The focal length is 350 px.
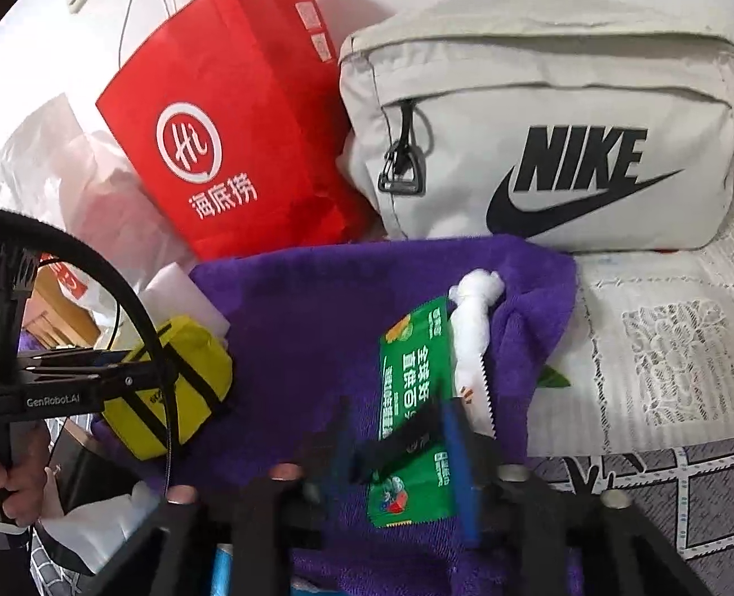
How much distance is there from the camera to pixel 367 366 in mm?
213

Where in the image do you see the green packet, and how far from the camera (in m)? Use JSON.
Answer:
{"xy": [416, 386], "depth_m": 0.171}

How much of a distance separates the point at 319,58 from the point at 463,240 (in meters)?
0.207

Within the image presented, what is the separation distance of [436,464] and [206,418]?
171mm

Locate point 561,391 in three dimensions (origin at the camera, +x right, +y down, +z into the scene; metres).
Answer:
(0.103, 0.049, 0.158)

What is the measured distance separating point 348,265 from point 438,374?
0.126 m

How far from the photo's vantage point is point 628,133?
0.147 meters

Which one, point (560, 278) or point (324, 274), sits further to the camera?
point (324, 274)

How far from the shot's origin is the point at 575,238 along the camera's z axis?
19.9 cm

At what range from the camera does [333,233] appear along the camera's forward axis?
305mm

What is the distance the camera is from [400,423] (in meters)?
0.161

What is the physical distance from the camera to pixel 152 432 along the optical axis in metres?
0.197

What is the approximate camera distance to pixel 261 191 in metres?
0.289

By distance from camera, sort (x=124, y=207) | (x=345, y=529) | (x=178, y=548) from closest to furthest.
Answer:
(x=178, y=548) < (x=345, y=529) < (x=124, y=207)

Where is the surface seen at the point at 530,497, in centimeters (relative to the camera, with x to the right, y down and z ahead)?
(3.7, 4.6, 6.3)

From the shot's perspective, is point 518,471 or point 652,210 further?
point 652,210

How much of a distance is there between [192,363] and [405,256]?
167 millimetres

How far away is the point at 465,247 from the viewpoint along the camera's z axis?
216 mm
